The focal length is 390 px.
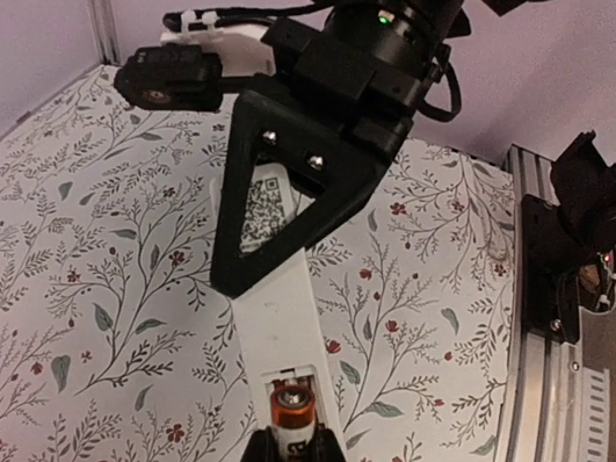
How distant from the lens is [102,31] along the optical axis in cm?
60.9

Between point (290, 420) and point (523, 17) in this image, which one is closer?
point (290, 420)

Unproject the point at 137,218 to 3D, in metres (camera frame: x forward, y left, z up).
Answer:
(0.385, 0.177, 0.013)

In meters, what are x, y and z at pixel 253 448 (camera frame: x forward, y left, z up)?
(0.079, 0.012, -0.049)

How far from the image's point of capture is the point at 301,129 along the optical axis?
0.149 meters

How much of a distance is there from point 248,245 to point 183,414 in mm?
182

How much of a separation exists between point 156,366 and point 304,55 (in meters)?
0.260

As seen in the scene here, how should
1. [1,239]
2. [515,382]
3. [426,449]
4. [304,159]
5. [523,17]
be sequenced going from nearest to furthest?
[304,159] → [426,449] → [515,382] → [1,239] → [523,17]

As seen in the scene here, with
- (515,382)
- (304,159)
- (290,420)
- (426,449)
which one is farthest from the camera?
(515,382)

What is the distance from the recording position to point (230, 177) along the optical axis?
156 mm

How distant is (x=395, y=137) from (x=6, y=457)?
1.161 ft

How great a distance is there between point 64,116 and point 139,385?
0.439 m

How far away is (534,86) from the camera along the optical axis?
46.4 cm

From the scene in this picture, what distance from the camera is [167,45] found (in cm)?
17.2

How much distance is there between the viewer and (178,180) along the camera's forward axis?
0.425 metres

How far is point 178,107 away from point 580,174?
33.1cm

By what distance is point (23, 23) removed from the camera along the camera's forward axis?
0.452 m

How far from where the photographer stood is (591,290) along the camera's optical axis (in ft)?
1.206

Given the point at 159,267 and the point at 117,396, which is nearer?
the point at 117,396

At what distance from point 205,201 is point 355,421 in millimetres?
264

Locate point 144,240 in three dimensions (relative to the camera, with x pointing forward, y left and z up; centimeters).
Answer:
(36.7, 16.1, -0.9)

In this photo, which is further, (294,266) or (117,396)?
(117,396)

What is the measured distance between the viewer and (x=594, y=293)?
36.8 centimetres
